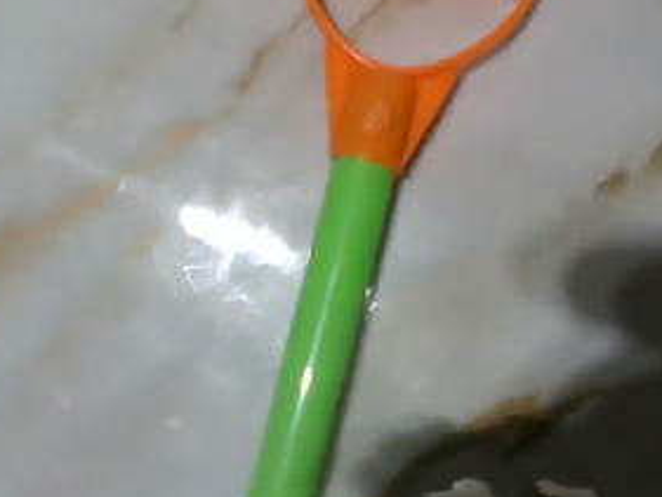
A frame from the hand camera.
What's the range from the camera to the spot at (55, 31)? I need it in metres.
0.342 m
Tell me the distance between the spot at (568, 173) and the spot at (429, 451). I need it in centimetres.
9.8 cm
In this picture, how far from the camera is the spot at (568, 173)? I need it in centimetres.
33.5 cm
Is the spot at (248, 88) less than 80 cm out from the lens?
yes
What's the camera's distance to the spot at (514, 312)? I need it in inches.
13.2 in
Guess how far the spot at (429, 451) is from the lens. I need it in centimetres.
33.6 cm
